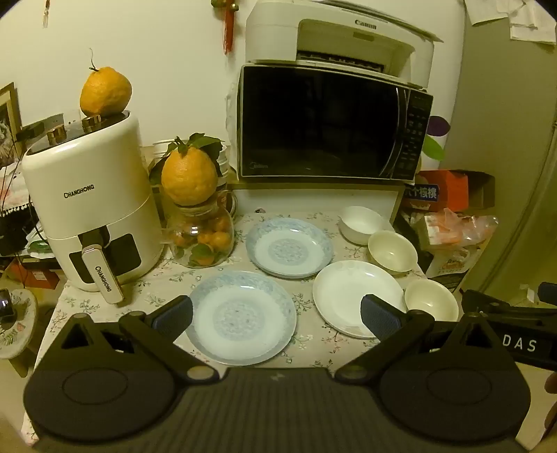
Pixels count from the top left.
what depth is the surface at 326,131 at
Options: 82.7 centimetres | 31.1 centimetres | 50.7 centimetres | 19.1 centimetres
50.7 centimetres
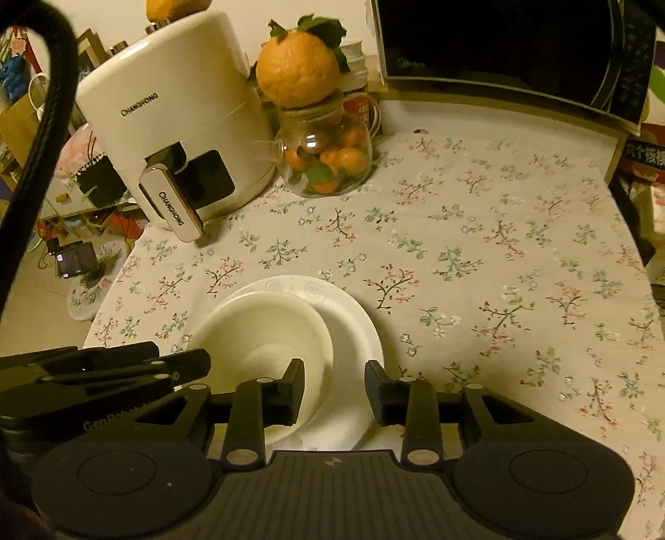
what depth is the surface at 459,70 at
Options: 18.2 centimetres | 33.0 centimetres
33.0 centimetres
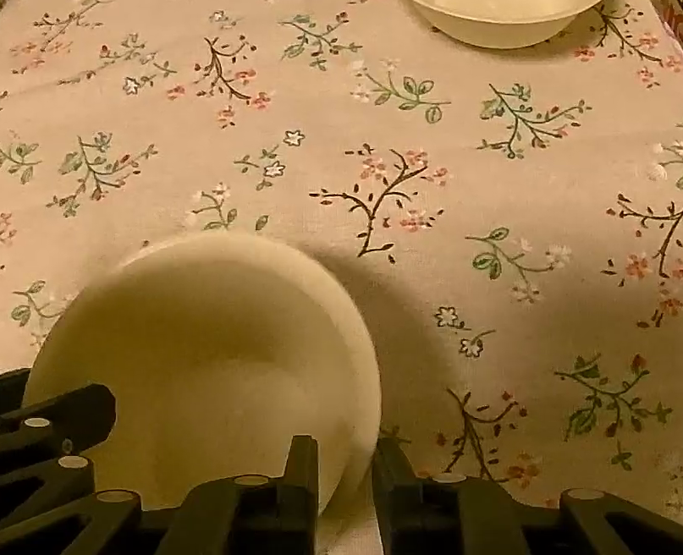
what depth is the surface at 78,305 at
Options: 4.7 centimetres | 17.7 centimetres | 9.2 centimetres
17.7 centimetres
